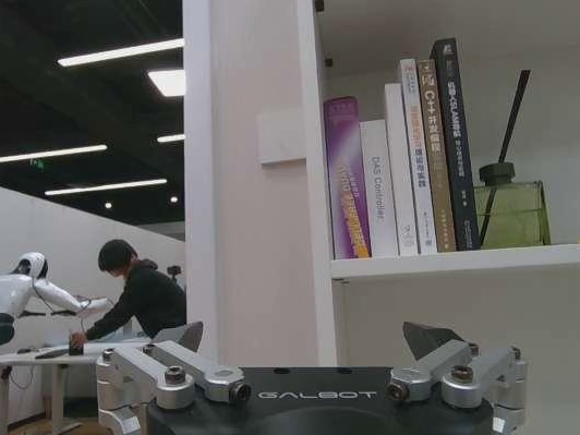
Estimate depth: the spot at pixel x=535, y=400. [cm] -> It's about 59.6 cm away.
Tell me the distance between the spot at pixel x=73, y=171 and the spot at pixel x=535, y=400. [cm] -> Best guess: 735.1 cm.
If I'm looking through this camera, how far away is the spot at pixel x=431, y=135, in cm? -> Approximately 49.8 cm.
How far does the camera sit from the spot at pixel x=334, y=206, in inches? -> Roughly 20.1 in from the viewpoint.
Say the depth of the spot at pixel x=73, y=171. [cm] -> It's roughly 679.2 cm from the lens.
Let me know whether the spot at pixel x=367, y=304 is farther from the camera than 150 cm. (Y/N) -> N
